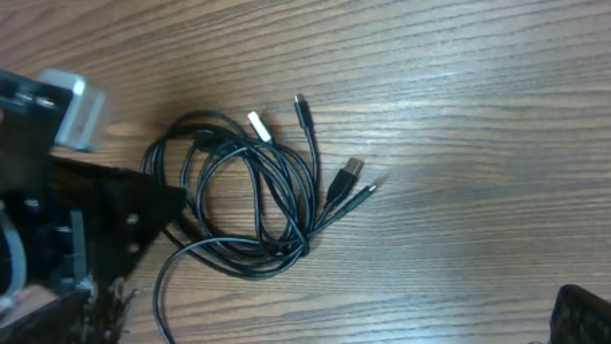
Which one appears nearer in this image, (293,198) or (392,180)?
(392,180)

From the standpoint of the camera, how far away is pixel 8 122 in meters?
0.253

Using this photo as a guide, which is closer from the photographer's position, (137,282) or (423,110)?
(423,110)

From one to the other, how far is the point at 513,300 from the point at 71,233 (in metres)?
0.319

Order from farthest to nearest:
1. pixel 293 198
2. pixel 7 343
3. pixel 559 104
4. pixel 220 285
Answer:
1. pixel 220 285
2. pixel 293 198
3. pixel 559 104
4. pixel 7 343

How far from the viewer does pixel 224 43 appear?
38.9cm

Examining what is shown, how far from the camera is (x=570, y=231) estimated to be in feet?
1.066

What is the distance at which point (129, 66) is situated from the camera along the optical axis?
420mm

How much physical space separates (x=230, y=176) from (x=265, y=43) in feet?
0.403

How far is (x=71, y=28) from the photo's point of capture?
434mm

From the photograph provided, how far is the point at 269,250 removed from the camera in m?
0.400

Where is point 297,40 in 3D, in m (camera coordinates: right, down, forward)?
(-0.006, -0.112, 0.369)

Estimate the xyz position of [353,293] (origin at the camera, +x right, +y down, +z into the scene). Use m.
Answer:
(0.043, 0.105, 0.383)

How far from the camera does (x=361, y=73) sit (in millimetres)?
357

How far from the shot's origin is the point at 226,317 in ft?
1.387

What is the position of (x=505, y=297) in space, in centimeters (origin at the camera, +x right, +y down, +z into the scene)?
(16.3, 10.2, 34.6)

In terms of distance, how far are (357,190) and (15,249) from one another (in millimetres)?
236

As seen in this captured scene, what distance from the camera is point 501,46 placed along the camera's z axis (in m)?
0.322

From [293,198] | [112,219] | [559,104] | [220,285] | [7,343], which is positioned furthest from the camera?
[220,285]

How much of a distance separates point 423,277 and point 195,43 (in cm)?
28.7

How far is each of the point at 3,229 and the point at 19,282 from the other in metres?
0.030

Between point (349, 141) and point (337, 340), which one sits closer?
point (349, 141)

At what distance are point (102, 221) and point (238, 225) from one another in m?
0.150
